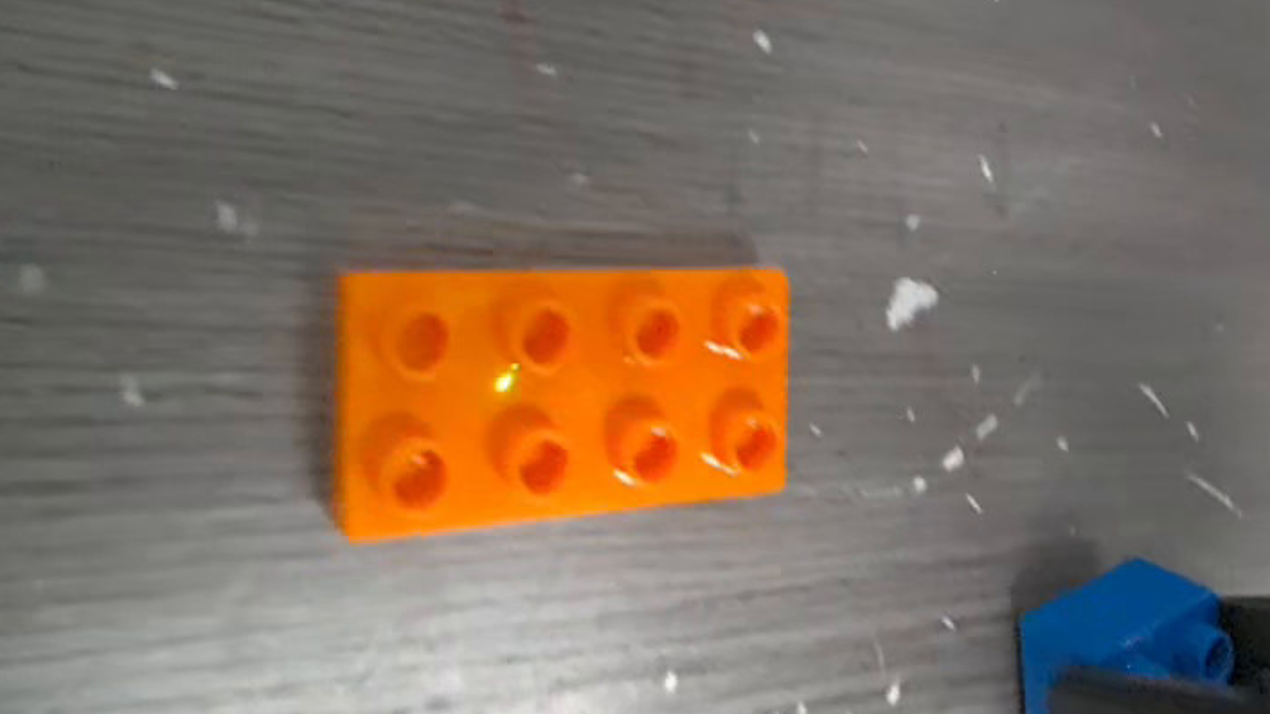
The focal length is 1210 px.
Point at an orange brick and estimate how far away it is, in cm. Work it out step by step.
Pixel: (535, 392)
Endpoints: (336, 407), (786, 403)
Span in the image = sqrt((786 - 336)**2 + (407 - 403)**2) = 450 px
True span ~ 6.4 cm
Depth = focal length * true span / span in the image = 1210 * 6.4 / 450 = 17.2 cm
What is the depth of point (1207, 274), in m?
0.251
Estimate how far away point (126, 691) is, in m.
0.145
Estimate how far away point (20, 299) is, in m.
0.139
